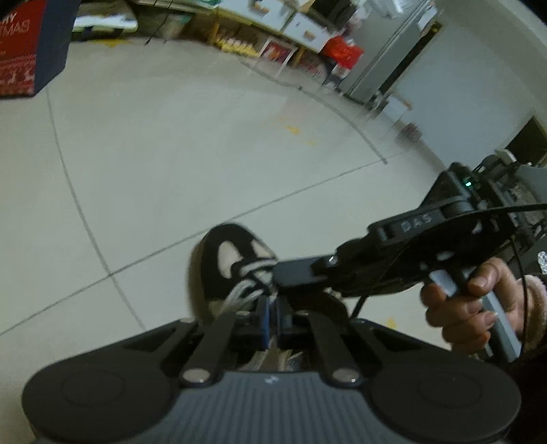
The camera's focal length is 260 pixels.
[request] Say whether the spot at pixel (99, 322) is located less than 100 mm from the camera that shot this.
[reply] No
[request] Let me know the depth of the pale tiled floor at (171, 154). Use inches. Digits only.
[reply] 14.8
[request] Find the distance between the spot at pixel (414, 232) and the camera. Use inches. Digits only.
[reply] 4.7
